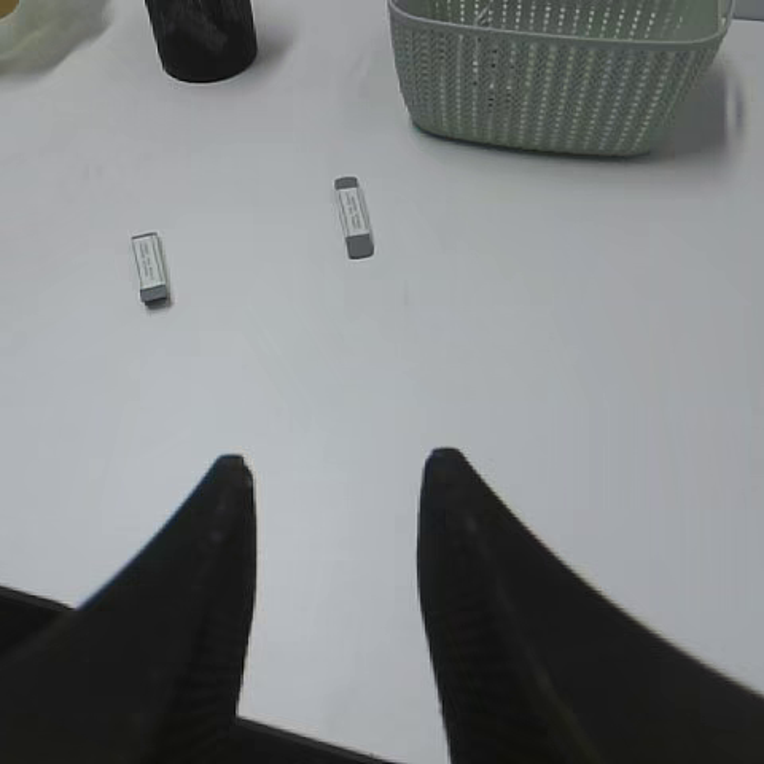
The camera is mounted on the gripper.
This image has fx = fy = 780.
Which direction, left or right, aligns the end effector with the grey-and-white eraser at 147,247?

Left

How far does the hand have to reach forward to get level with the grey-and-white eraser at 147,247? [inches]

13.4 in

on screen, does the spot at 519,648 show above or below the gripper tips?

Below

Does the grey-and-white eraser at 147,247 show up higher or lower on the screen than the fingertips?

Higher

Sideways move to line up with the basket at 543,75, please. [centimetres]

Right 12.4 cm

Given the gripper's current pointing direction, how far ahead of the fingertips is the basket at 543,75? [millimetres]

373 mm

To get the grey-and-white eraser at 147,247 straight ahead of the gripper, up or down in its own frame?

Down

